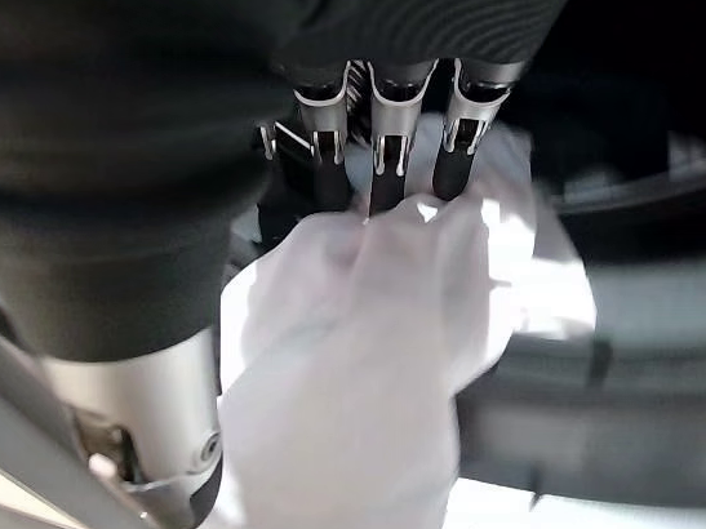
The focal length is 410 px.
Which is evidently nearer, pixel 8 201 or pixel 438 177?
pixel 8 201

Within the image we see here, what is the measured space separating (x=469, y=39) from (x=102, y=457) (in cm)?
9.4

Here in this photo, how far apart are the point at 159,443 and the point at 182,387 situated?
0.041ft

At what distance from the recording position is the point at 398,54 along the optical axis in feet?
0.21

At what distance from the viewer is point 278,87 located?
0.183 feet

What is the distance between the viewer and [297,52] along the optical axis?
0.06 metres

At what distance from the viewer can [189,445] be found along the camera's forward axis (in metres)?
0.08

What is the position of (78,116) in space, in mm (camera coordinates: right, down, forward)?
(-28, -15, 43)

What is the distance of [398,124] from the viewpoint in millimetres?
131

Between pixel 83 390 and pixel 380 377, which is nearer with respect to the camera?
pixel 83 390

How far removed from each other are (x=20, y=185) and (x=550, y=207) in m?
0.17

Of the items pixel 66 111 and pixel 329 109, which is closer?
pixel 66 111

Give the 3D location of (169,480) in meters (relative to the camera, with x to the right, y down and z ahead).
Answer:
(-0.036, 0.042, 0.076)

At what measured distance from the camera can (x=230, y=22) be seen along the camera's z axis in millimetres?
45

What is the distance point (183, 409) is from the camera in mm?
72

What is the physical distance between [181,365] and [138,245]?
2.5 centimetres

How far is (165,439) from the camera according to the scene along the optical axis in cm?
7.2
